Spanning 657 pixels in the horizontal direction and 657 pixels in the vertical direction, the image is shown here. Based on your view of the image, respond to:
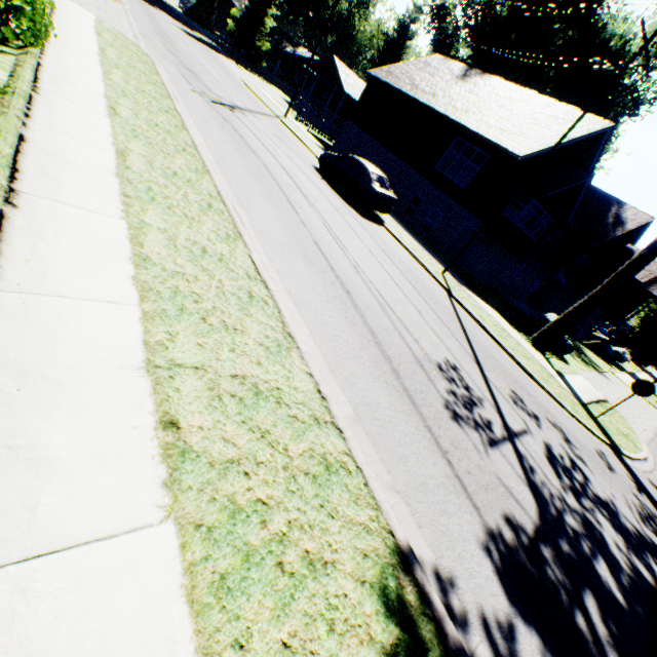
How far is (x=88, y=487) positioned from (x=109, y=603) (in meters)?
0.70

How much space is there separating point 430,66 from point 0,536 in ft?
112

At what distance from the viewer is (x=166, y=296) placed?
3.91 meters

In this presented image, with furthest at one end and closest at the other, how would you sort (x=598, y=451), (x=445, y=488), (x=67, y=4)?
(x=67, y=4)
(x=598, y=451)
(x=445, y=488)

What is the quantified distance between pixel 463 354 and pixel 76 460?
809 centimetres

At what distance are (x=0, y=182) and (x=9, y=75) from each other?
166 inches

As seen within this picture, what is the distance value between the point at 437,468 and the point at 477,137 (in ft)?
66.6

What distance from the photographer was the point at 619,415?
13.0 m

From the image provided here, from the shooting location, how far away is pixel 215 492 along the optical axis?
2.60 m

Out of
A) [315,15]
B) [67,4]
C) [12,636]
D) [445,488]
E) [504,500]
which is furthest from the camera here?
[315,15]

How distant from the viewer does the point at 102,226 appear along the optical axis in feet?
13.8

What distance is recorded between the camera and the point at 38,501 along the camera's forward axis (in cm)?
201

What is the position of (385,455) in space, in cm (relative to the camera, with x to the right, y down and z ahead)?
(72, 160, 416)

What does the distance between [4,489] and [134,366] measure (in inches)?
48.3

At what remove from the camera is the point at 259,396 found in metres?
3.56

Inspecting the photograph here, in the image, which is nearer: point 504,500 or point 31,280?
point 31,280

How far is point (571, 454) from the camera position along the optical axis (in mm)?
7488

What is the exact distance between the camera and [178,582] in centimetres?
209

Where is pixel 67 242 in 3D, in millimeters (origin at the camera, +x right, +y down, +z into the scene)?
(-2922, -959, 3674)

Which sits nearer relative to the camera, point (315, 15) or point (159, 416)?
point (159, 416)

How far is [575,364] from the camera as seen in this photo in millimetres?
16484

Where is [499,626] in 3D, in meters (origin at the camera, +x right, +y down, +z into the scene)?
(1.70, 2.96, 3.26)

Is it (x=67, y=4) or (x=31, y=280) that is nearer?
(x=31, y=280)
